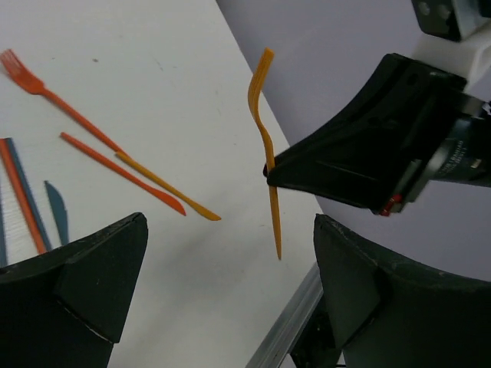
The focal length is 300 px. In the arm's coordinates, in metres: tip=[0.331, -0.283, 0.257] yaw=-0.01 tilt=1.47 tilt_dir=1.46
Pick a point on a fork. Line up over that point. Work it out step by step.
Fork: pixel (19, 73)
Where the gripper would land: (59, 291)
Offset right in the picture ~ -0.110 m
Offset up in the picture ~ 0.215 m
Picture right, in the arm's axes = (cos(yaw), sin(yaw)) = (cos(-0.01), sin(-0.01)) = (1.000, -0.010)
Picture up, in the arm's axes = (-sin(yaw), cos(yaw)) = (0.010, 1.000)
Move = offset right * picture right + offset up * picture up = -0.110 * (1.000, -0.010) + 0.215 * (0.010, 1.000) = (-0.108, 0.216) m
Target = tip + move = (0.331, -0.283) + (-0.108, 0.216) = (0.223, -0.067) m
Length of the move = sqrt((-0.108)**2 + 0.216**2) = 0.241 m
Already lined up (within 0.02 m)? 0.241 >= 0.02, so no
